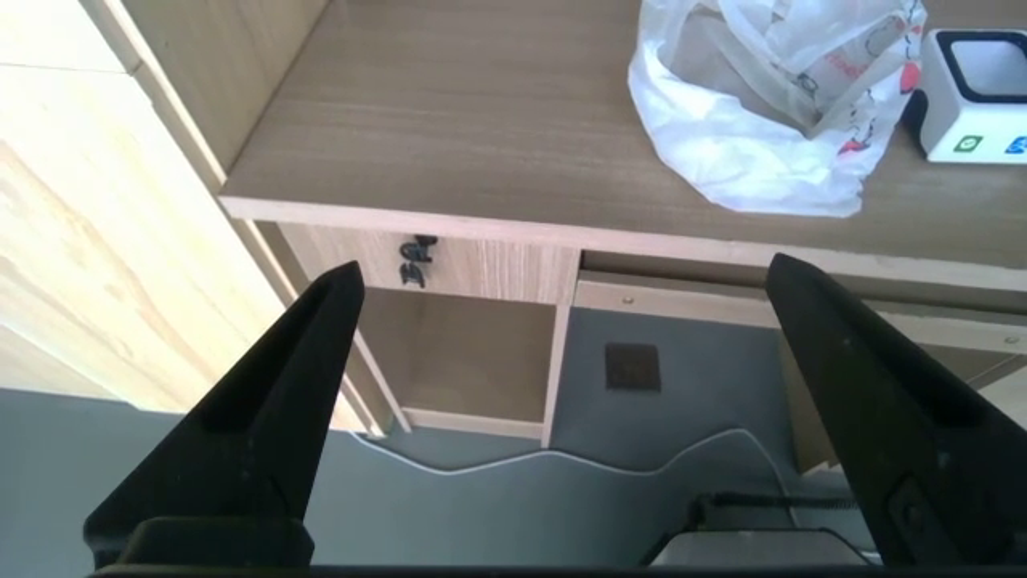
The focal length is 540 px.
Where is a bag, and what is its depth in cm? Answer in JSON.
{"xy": [772, 82], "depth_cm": 53.7}
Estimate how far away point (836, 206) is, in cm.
44.1
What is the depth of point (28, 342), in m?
0.818
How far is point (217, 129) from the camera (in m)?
0.455
